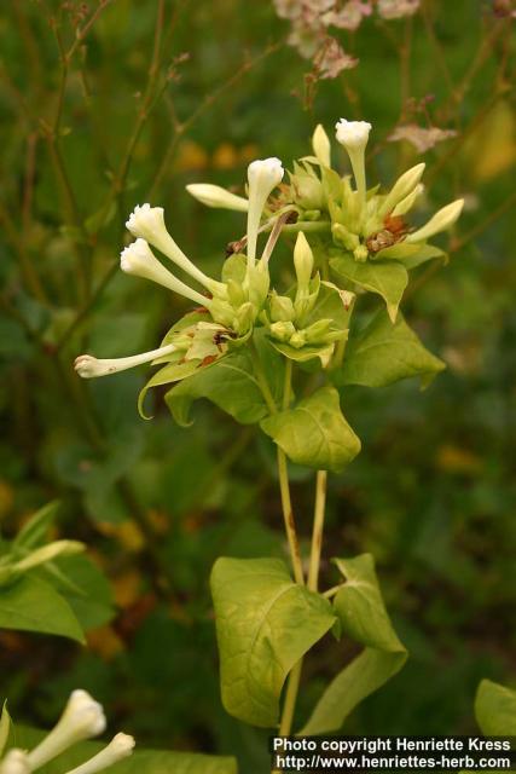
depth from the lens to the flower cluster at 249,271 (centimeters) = 44.8
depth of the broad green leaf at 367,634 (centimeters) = 47.7
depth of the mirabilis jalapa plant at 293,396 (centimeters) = 49.4
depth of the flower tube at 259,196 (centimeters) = 45.3
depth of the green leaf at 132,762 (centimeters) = 48.8
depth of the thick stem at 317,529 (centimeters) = 50.6
